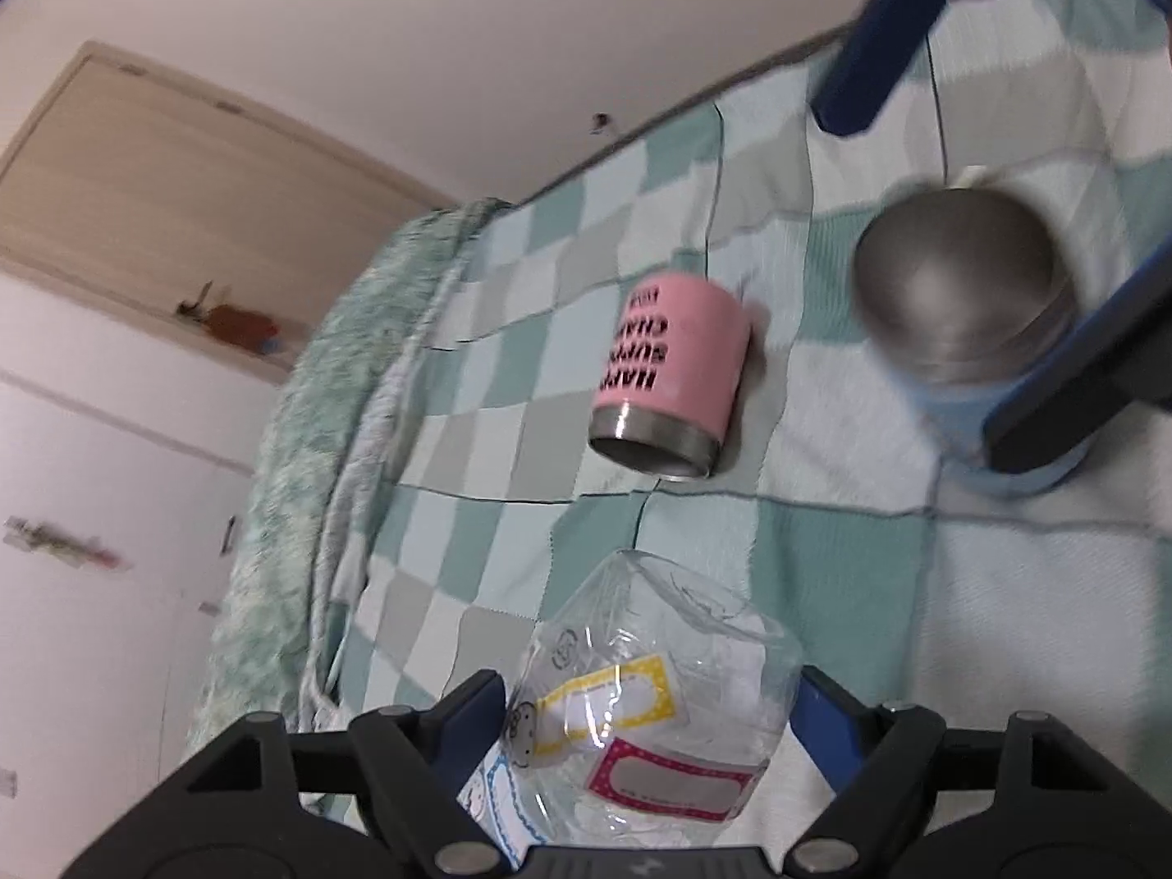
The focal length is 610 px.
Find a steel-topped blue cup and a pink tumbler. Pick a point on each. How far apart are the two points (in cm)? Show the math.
Steel-topped blue cup: pixel (973, 327), depth ≈ 13.2 cm
Pink tumbler: pixel (670, 376), depth ≈ 29.7 cm
Difference across the image ≈ 7.6 cm
Depth difference = 29.7 − 13.2 = 16.5 cm
Straight-line distance = √(difference across the image² + depth difference²) = √(7.6² + 16.5²) = 18.2 cm
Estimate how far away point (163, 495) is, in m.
1.350
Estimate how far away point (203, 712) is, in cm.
78.3
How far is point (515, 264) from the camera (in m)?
0.619
